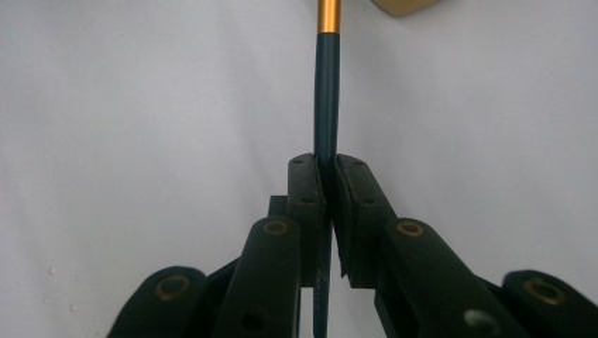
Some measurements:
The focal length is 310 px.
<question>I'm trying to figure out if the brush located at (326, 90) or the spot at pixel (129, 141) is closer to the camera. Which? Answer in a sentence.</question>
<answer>The brush located at (326, 90) sits closer.</answer>
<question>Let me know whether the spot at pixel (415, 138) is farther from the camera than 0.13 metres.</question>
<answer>Yes.</answer>
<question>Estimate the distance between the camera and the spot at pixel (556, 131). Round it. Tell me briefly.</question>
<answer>Close to 0.16 metres.</answer>
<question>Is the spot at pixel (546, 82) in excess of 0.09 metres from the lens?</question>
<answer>Yes.</answer>
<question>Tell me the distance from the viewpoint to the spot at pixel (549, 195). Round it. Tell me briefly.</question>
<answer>Roughly 0.16 metres from the viewpoint.</answer>
